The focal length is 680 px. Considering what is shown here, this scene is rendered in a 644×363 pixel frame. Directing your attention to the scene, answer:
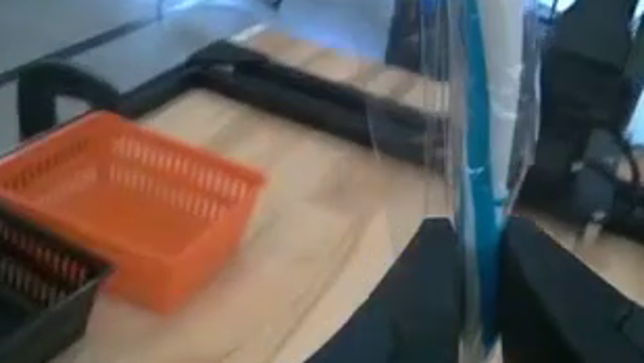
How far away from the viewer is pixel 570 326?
0.07 metres

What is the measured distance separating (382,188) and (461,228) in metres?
0.51

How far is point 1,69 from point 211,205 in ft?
7.50

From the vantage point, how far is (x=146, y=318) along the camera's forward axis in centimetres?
45.7

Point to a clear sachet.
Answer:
(472,61)

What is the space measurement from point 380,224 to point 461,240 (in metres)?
0.47

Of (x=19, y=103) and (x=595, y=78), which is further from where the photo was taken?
(x=19, y=103)

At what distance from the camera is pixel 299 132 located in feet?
2.19

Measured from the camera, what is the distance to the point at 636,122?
2.67 meters

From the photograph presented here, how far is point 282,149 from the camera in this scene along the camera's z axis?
2.094 feet

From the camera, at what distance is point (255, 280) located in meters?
0.49

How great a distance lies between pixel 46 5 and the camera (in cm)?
302.8

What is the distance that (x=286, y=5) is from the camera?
334.9 centimetres

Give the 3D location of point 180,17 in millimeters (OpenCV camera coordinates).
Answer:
(-622, -735, 3091)

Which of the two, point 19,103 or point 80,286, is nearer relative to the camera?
point 80,286

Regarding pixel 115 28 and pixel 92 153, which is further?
pixel 115 28

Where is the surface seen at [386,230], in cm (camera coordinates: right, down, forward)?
(5.4, 3.9, 55.5)

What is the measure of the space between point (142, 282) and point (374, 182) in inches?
9.26
